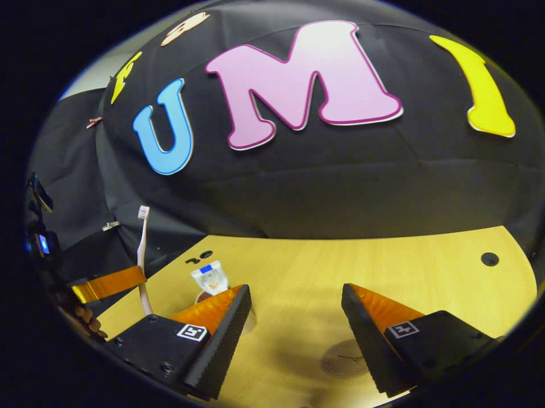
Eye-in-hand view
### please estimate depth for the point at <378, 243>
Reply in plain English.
The depth is 16.0 in.

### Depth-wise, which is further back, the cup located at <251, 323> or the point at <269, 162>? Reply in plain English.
The point at <269, 162>, by depth.

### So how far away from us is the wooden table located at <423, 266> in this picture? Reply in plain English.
Roughly 10.6 in.

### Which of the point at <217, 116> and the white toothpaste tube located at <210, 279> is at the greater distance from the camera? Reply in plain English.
The point at <217, 116> lies farther out.

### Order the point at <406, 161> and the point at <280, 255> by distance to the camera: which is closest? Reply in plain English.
I'd say the point at <406, 161>.

